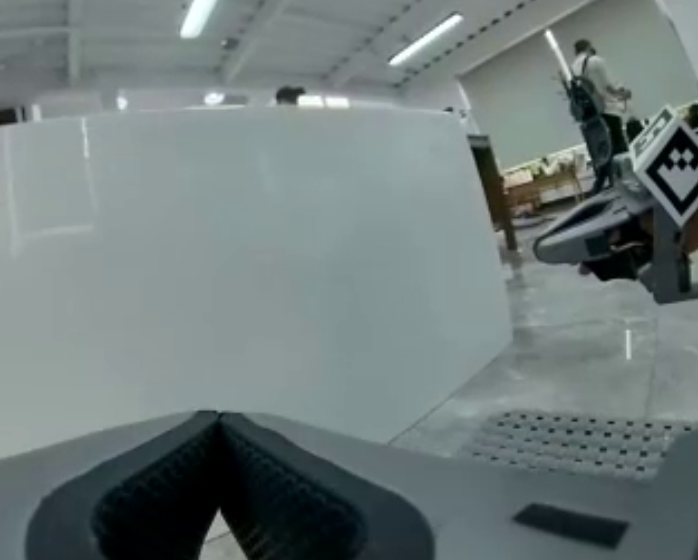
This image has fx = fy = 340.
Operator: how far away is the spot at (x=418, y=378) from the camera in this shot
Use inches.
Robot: 24.8
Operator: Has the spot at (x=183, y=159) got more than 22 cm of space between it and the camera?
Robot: Yes.
